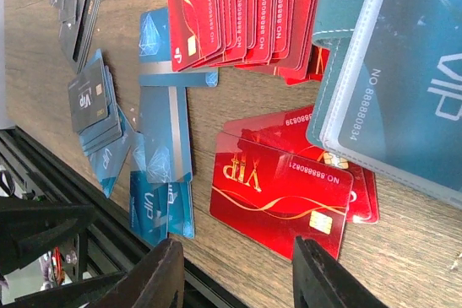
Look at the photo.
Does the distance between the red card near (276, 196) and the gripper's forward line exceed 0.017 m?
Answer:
yes
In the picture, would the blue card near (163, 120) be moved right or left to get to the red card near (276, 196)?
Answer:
right
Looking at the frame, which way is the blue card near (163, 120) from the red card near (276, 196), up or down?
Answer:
up
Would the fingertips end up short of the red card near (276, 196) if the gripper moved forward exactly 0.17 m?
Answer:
no
